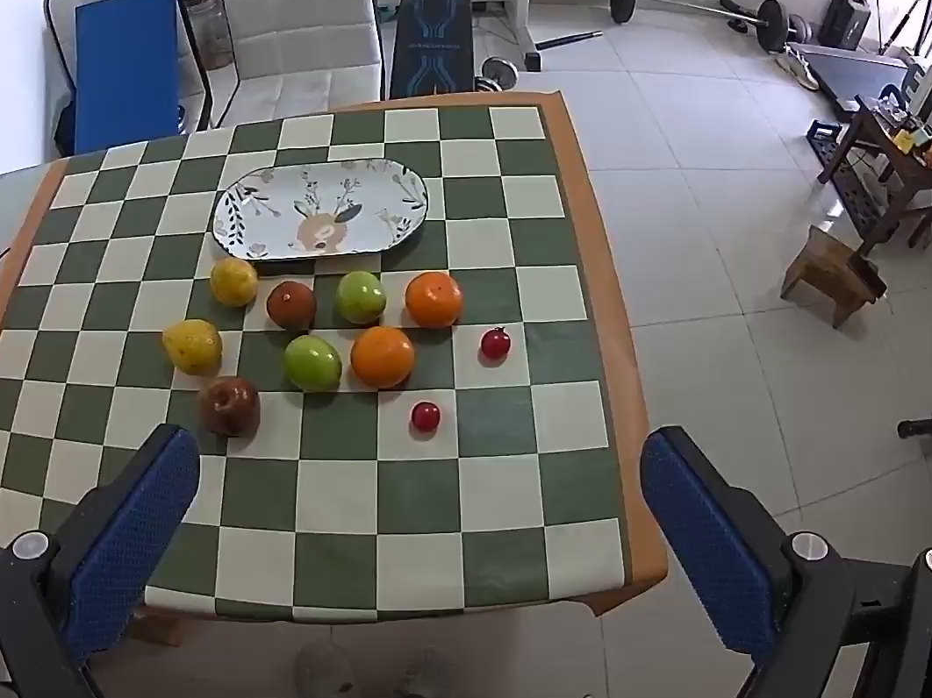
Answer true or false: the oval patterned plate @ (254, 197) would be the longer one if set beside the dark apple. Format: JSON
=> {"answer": "true"}
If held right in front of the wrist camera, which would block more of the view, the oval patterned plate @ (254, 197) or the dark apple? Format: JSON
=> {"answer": "the oval patterned plate"}
